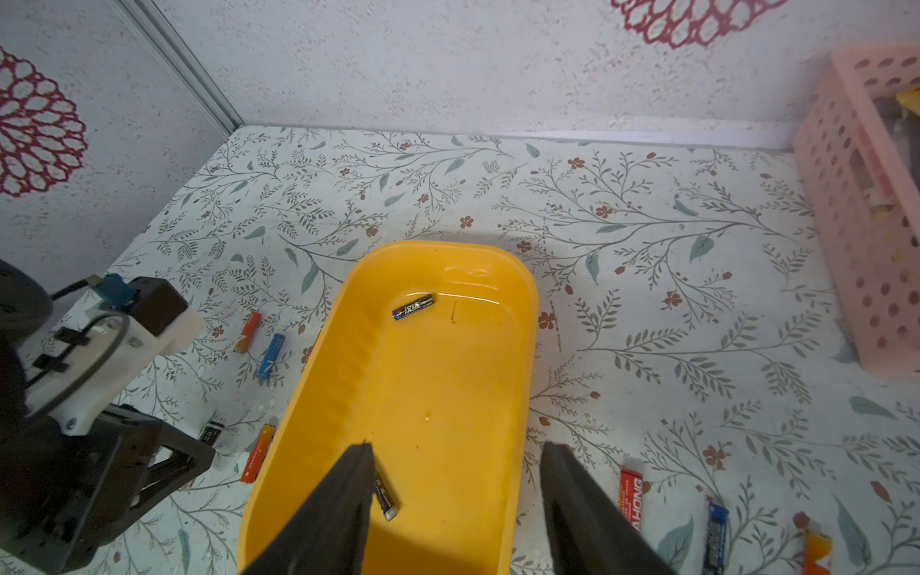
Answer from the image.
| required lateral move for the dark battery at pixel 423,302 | left |
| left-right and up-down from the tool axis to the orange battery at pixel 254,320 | left by 22.7 cm and down by 10.7 cm |
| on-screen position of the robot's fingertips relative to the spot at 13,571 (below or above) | above |
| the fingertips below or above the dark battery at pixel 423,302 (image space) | below |
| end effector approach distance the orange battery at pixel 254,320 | 23.7 cm |
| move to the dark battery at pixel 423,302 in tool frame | left by 3.4 cm, down by 7.1 cm and forward by 21.2 cm |
